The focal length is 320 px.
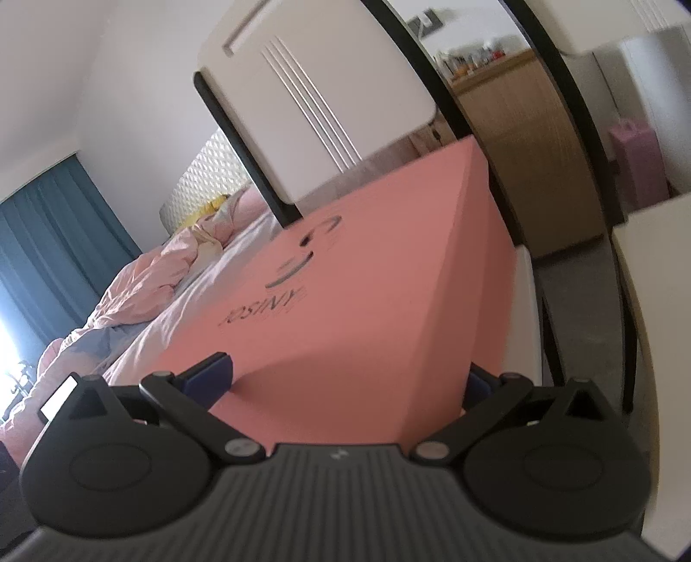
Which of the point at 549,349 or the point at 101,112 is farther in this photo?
the point at 101,112

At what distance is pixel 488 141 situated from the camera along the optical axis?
69.8 cm

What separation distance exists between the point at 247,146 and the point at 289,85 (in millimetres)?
137

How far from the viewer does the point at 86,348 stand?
0.604 metres

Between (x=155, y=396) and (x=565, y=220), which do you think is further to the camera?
(x=565, y=220)

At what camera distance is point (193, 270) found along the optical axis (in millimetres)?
908

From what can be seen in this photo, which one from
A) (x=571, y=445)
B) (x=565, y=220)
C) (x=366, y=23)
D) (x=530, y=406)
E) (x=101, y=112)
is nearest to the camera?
(x=571, y=445)

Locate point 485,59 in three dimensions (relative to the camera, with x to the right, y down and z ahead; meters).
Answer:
(0.498, -0.733, 0.806)

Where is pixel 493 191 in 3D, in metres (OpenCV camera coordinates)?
(0.187, -0.103, 0.340)

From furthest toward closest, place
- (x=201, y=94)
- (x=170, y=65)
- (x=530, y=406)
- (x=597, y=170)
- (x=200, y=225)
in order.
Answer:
1. (x=170, y=65)
2. (x=200, y=225)
3. (x=201, y=94)
4. (x=597, y=170)
5. (x=530, y=406)

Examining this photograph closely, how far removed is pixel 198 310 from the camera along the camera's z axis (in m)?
0.424

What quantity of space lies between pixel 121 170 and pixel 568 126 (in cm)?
285.3

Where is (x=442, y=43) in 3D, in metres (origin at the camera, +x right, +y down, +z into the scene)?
(0.388, -0.858, 0.896)

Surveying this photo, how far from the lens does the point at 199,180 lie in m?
1.704

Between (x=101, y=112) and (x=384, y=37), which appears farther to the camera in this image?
(x=101, y=112)

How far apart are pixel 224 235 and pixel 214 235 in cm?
4.2

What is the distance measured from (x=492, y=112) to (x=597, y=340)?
23.51 inches

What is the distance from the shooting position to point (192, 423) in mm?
64

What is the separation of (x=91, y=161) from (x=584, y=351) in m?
3.587

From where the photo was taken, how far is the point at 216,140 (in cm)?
148.2

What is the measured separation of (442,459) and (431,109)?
0.371 meters

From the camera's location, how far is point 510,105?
0.618 m

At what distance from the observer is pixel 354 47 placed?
0.322m
